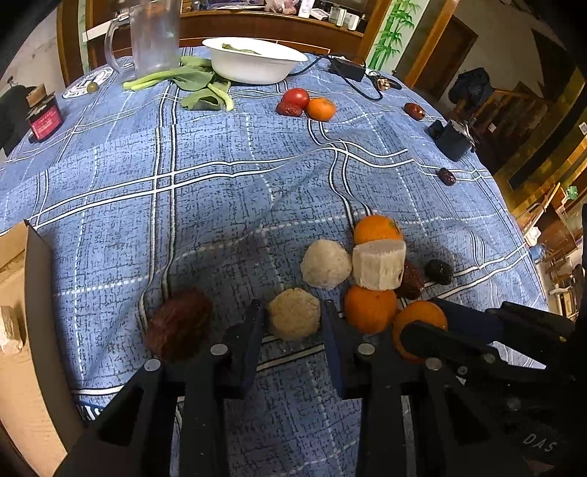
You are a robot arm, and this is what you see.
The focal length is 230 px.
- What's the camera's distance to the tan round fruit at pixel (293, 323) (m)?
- 0.109 m
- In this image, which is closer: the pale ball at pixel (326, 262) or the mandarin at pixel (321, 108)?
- the pale ball
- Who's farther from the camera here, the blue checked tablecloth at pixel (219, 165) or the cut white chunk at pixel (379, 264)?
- the blue checked tablecloth
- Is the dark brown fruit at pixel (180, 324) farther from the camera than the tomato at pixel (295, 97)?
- no
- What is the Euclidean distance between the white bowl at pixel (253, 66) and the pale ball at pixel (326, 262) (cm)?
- 25.5 cm
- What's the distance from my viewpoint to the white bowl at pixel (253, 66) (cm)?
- 20.9 cm
